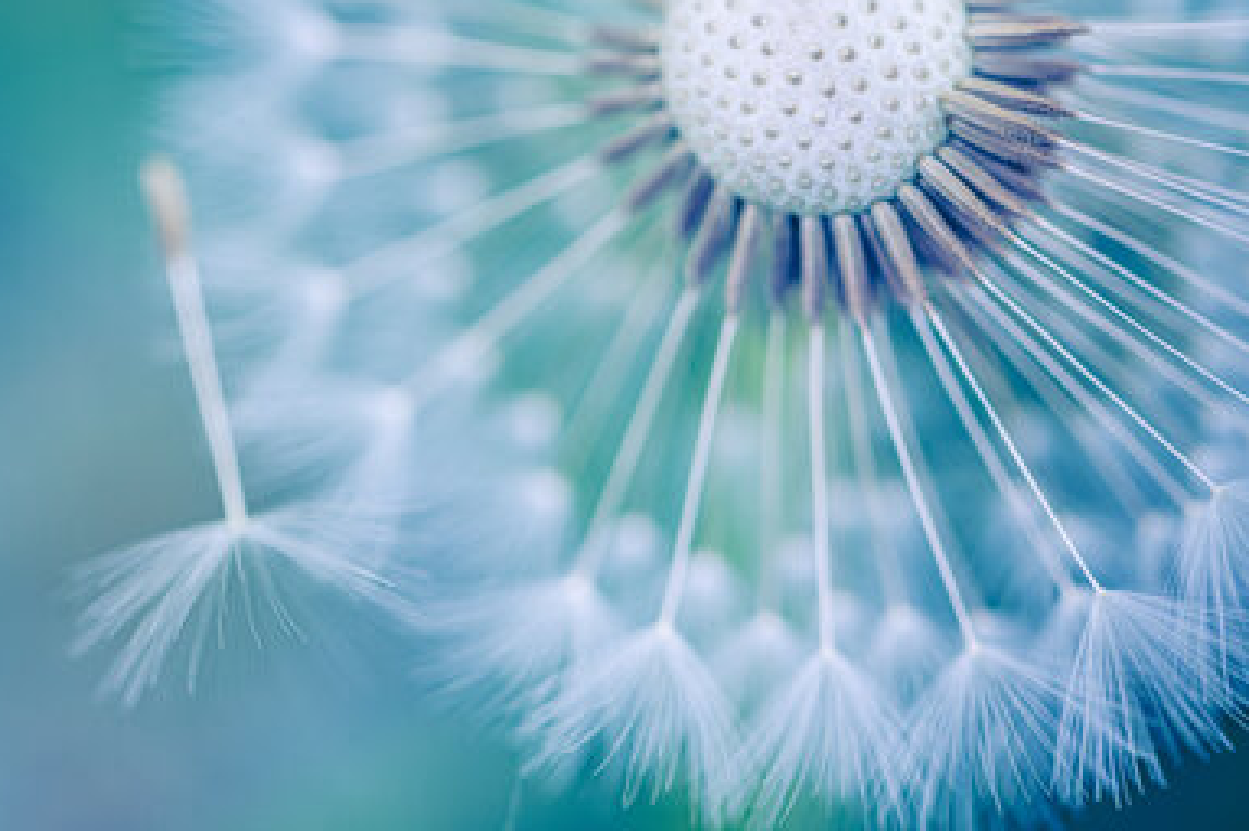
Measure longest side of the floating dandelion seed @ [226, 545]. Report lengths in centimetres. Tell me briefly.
It's 1.5 centimetres long.
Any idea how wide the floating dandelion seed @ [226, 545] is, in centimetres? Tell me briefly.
roughly 0.8 centimetres
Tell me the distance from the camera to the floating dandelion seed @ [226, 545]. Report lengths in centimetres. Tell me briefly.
Around 4.4 centimetres.
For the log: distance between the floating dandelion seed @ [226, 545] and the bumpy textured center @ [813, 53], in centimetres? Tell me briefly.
It comes to 2.1 centimetres.
